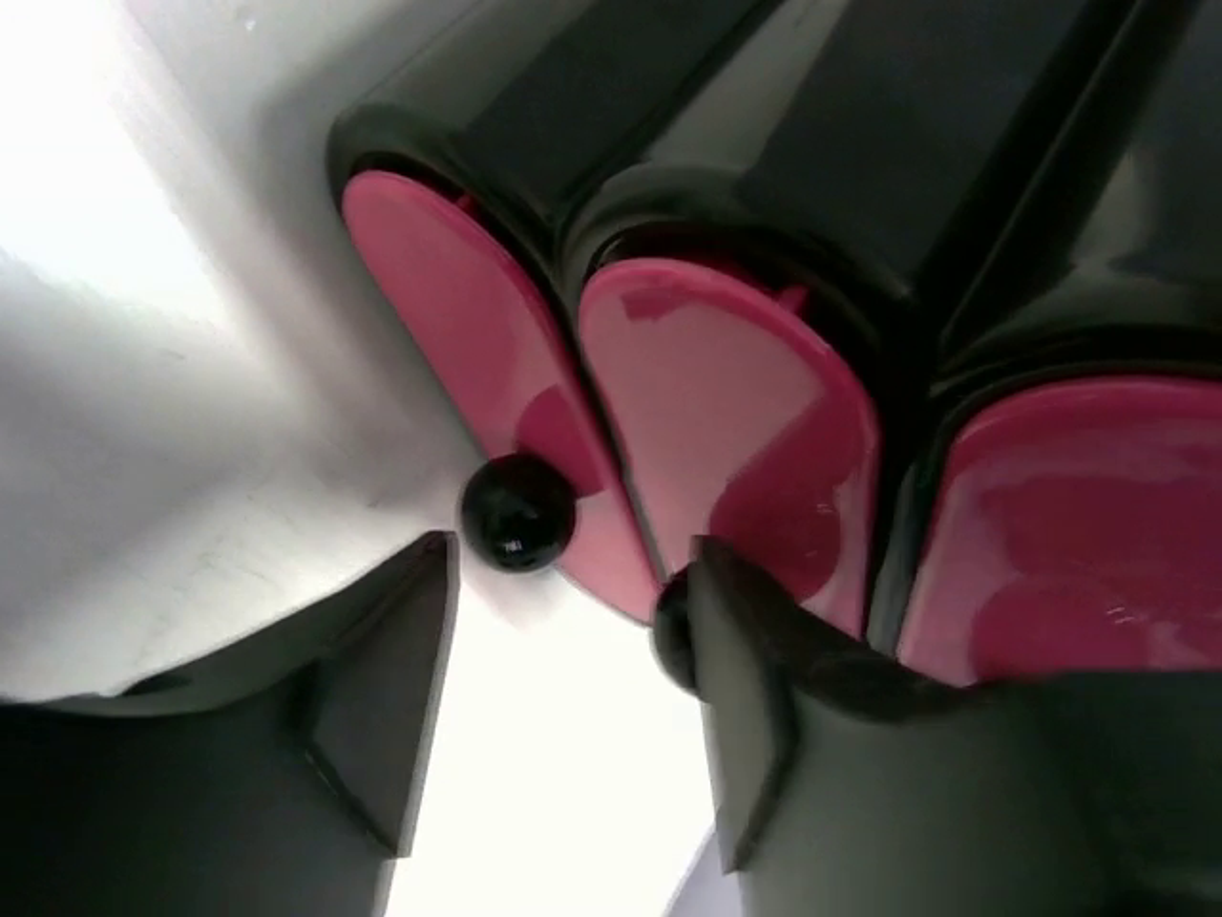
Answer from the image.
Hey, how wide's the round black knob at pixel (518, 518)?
Just about 2.8 centimetres.

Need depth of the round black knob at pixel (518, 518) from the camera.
That's 17.8 centimetres.

